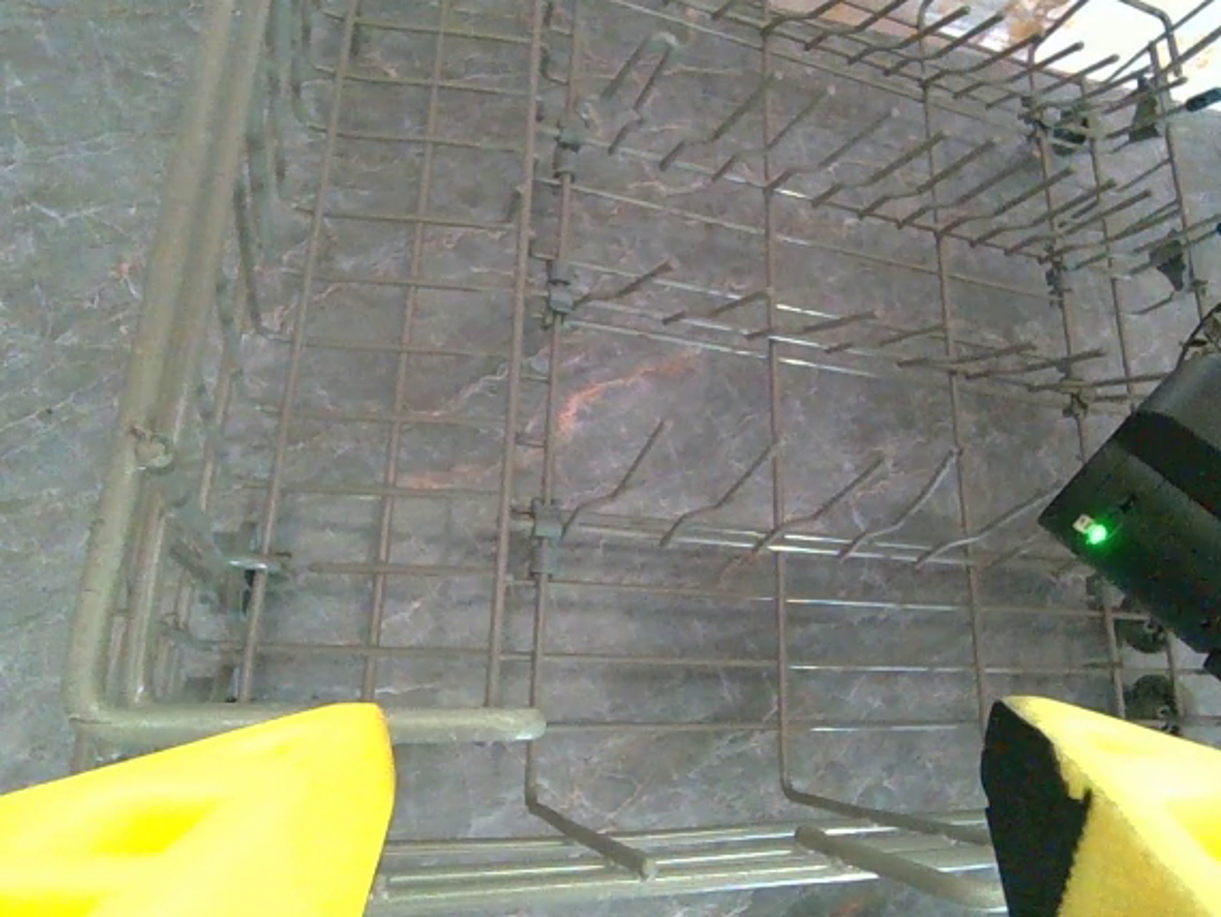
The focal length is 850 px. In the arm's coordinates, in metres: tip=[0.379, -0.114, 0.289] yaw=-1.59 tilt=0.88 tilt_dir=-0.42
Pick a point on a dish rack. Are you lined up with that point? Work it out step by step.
Dish rack: at (650, 305)
Going straight down, the gripper lands at: (434, 736)
Gap right in the image ~ 0.104 m
Gap up in the image ~ 0.207 m
Image right, in the arm's axes = (cos(yaw), sin(yaw)) = (cos(-1.59), sin(-1.59)) = (-0.019, -1.000)
Image up, in the arm's axes = (-sin(yaw), cos(yaw)) = (1.000, -0.019)
Move = gap right * image right + gap up * image up = 0.104 * (-0.019, -1.000) + 0.207 * (1.000, -0.019) = (0.205, -0.108) m
Target = tip + move = (0.379, -0.114) + (0.205, -0.108) = (0.584, -0.222) m
Distance to move = sqrt(0.205**2 + (-0.108)**2) = 0.232 m
Lined up (within 0.02 m)? 0.232 >= 0.02, so no
